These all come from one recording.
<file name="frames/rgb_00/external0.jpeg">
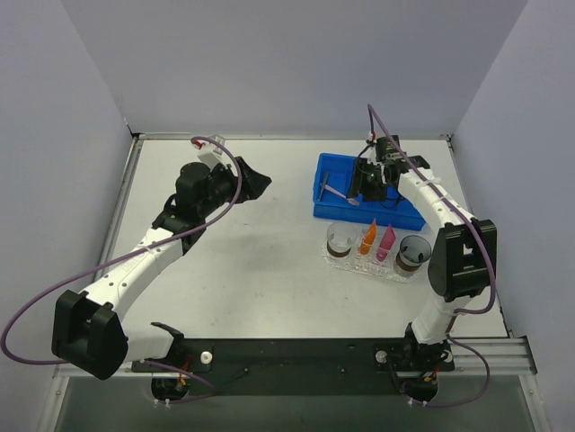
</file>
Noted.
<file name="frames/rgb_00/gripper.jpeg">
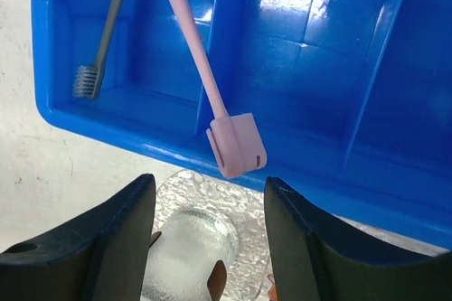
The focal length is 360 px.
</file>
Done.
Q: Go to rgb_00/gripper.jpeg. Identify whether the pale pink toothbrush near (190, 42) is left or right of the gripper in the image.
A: left
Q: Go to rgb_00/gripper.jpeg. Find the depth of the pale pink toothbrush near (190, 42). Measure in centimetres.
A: 19
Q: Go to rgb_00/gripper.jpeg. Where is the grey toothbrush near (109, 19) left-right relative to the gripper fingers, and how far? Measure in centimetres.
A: left by 6
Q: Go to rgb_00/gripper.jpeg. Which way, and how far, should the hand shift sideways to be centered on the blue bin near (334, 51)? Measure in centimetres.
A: right by 8
